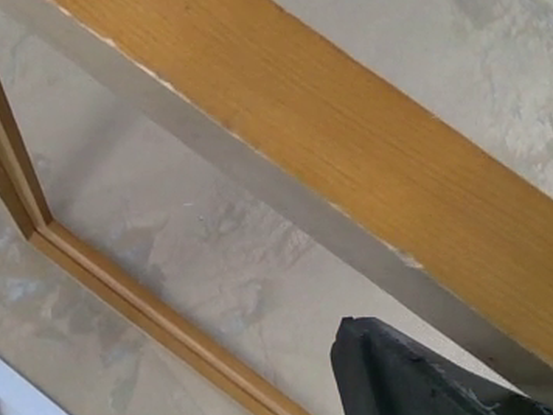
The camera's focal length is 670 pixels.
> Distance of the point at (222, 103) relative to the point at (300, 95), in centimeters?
1.1
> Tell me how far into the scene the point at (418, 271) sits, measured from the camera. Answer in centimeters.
9.2
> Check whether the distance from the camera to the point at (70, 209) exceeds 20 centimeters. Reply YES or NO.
YES.
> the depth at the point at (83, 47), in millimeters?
97
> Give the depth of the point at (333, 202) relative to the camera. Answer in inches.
3.6
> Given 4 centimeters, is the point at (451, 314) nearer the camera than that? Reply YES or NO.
NO.
